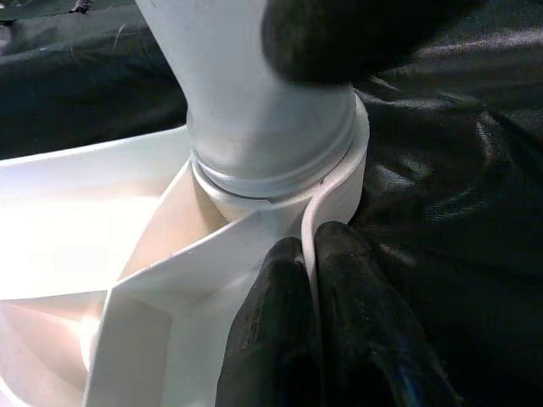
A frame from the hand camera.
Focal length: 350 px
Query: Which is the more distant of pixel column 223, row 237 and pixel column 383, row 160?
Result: That's pixel column 383, row 160.
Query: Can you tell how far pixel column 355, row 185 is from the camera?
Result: Somewhere near 10.5 centimetres.
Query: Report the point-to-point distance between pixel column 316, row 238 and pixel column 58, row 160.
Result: Straight line: 15.4 centimetres.
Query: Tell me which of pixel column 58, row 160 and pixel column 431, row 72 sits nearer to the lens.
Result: Looks like pixel column 431, row 72.
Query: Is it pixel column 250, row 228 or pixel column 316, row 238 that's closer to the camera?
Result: Pixel column 316, row 238 is closest.
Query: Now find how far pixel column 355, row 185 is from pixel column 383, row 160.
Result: About 3.0 centimetres.
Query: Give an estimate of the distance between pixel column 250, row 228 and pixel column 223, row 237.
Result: About 1.0 centimetres apart.
